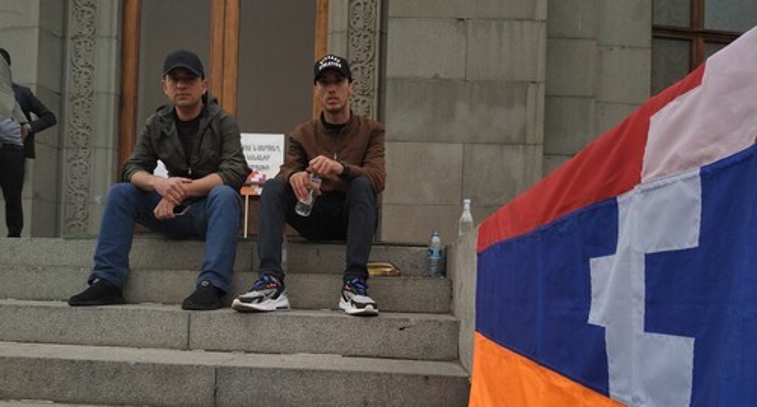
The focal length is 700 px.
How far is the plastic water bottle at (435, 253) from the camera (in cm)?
501.2
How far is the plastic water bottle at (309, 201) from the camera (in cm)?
443.8
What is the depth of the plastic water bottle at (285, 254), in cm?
487.5
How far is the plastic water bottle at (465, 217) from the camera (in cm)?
637.9
